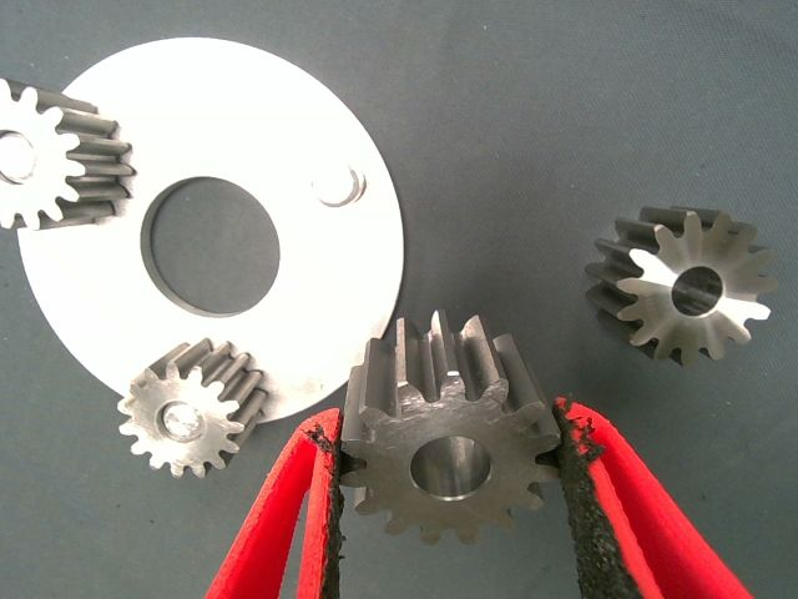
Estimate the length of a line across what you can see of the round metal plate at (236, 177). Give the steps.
Physical size: about 10.6 cm
Edges: (183, 341), (275, 57)
Apparent size = sqrt((275 - 183)^2 + (341 - 57)^2) = 299 px
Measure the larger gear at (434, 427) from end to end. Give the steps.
Physical size: about 3.8 cm
Edges: (344, 421), (559, 436)
Apparent size = sqrt((559 - 344)^2 + (436 - 421)^2) = 216 px
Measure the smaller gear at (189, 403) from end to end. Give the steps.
Physical size: about 4.1 cm
Edges: (143, 373), (244, 440)
Apparent size = sqrt((244 - 143)^2 + (440 - 373)^2) = 121 px
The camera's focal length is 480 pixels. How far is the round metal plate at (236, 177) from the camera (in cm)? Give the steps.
Depth = focal length * physical size / apparent size = 480 * 10.6 / 299 = 17.0 cm
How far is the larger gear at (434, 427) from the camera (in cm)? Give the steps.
Depth = focal length * physical size / apparent size = 480 * 3.8 / 216 = 8.4 cm
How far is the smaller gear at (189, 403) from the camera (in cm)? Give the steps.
Depth = focal length * physical size / apparent size = 480 * 4.1 / 121 = 16.3 cm
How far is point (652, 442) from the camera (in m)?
0.197
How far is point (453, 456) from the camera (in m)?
0.096
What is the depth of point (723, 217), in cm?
14.3
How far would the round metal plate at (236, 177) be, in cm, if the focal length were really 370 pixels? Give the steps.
Depth = focal length * physical size / apparent size = 370 * 10.6 / 299 = 13.1 cm
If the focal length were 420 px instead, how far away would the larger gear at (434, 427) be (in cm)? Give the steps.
Depth = focal length * physical size / apparent size = 420 * 3.8 / 216 = 7.4 cm
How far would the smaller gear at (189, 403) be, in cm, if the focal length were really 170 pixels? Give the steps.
Depth = focal length * physical size / apparent size = 170 * 4.1 / 121 = 5.8 cm
